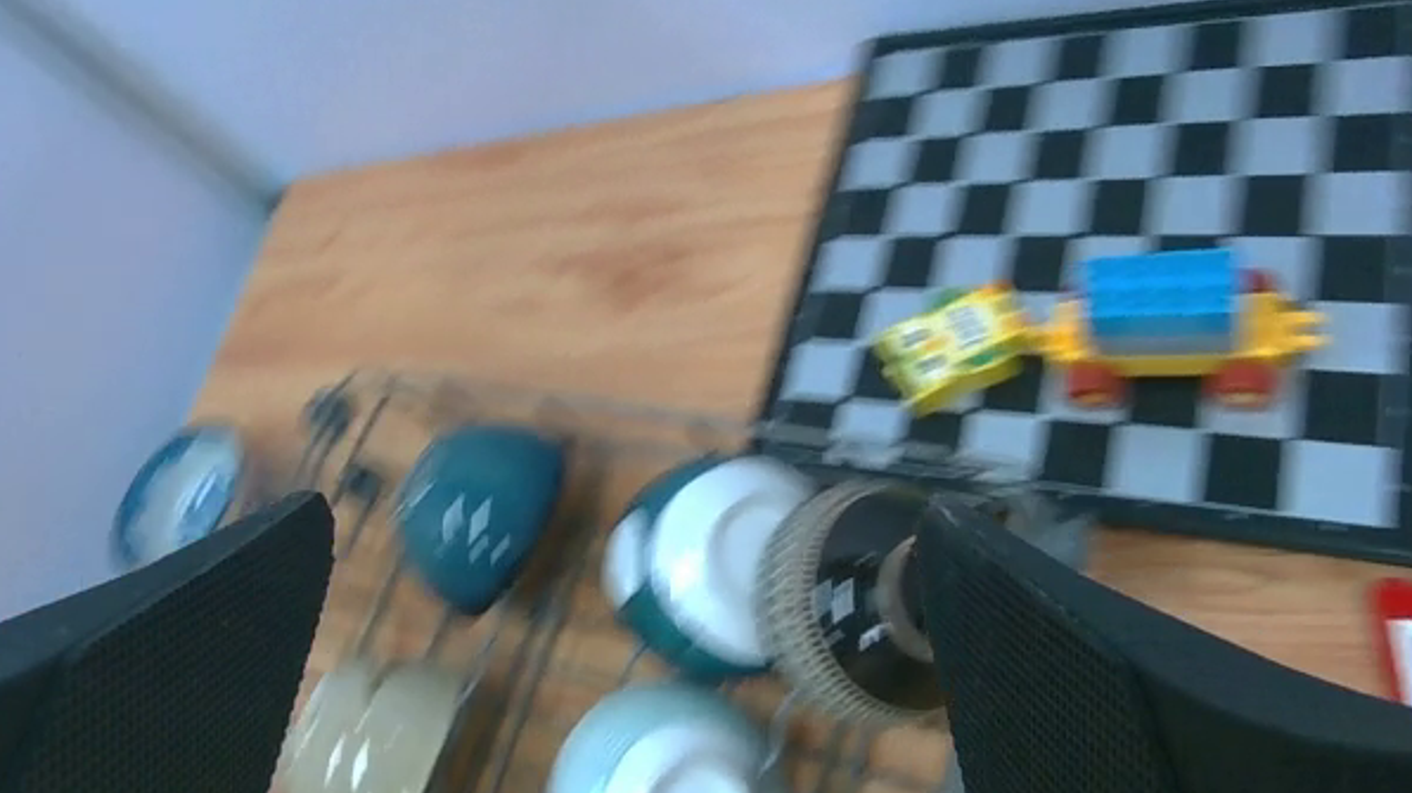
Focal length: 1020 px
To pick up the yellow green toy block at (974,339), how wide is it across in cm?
around 4.9 cm
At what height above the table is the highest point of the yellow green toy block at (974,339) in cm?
around 4.0 cm
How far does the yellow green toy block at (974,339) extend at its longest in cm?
around 7.7 cm
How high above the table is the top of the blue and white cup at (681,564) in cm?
around 11.1 cm
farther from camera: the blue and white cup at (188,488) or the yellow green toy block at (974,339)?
the blue and white cup
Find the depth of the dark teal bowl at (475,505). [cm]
around 55.6 cm
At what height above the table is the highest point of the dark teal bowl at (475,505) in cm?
around 10.4 cm
